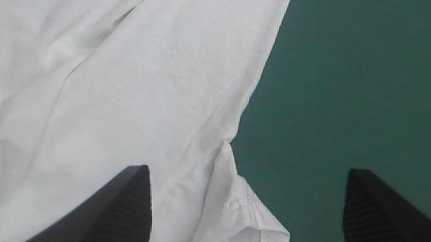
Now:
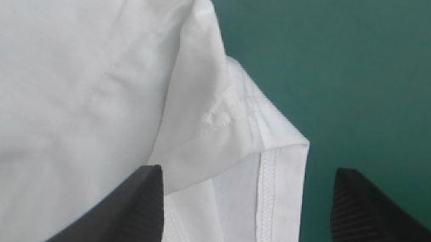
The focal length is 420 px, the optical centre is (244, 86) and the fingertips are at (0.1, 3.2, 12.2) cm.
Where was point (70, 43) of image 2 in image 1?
[160, 167]
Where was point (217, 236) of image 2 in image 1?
out of view
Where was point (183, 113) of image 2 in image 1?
[213, 204]
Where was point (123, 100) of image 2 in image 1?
[183, 199]
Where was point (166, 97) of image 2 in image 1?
[206, 197]
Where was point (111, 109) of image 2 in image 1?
[177, 204]
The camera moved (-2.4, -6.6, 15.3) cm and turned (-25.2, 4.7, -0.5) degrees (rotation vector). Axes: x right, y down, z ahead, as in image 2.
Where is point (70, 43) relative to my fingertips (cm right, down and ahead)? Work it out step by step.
Match in image 1: (160, 167)
Lens distortion: small
With the camera's turn undone = (160, 167) rotated by (25.2, -4.7, 0.5) degrees = (122, -22)
Disparity in y = -22 - 43 = -65 px
Pixels from centre = -22 - 86 = -108 px
Depth = (focal length * move down - pixels from centre * move ahead) / disparity = (420 * (-6.6) - (-108) * 15.3) / (-65) = (-2772 - (-1652.4)) / (-65) = -1119.6 / (-65) = 17.2 cm
Right of the camera = (x - centre x) * depth / focal length = (70 - 244) * 17.2 / 420 = -7.1 cm
Down from the camera = (y - centre y) * depth / focal length = (43 - 86) * 17.2 / 420 = -1.8 cm
Offset = (right, down, depth) - fingertips = (-7.1, -1.8, 17.2) - (0.1, 3.2, 12.2) = (-7.2, -5.0, 5.0) cm
Between the fingers? no
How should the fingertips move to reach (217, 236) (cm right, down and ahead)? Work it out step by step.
Match in image 1: out of view, so can't triangulate
Depth by eye ≈ 20.7 cm
Right of the camera = (x - centre x) * depth / focal length = (217 - 244) * 20.7 / 420 = -1.3 cm
Down from the camera = (y - centre y) * depth / focal length = (236 - 86) * 20.7 / 420 = 7.4 cm
Offset = (right, down, depth) - fingertips = (-1.3, 7.4, 20.7) - (0.1, 3.2, 12.2) = (-1.4, 4.2, 8.5) cm
Between the fingers? no
